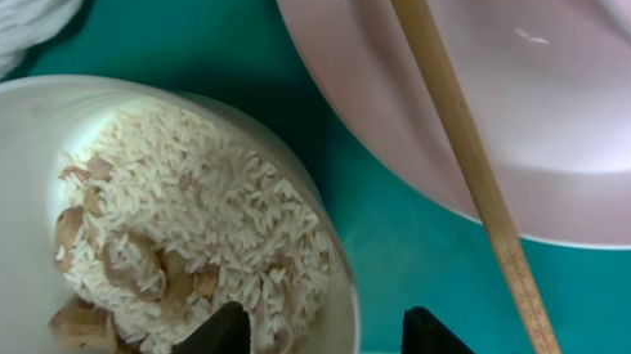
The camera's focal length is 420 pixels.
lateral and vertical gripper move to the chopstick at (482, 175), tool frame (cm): 4 right / 3 up
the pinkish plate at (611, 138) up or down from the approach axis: up
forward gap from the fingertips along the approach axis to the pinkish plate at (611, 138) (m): 0.04
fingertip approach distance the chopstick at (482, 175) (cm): 2
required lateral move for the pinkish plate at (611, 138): right
